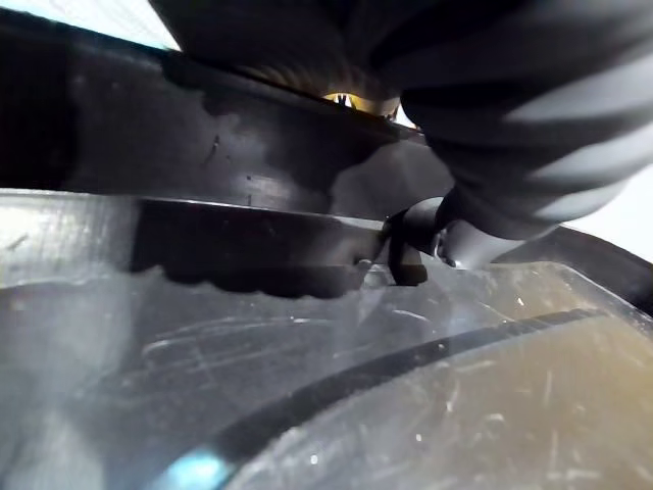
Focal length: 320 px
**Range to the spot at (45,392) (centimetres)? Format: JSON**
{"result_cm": 6.7}

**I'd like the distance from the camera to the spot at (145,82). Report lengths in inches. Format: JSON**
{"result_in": 3.5}

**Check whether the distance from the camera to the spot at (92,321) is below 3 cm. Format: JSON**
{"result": false}

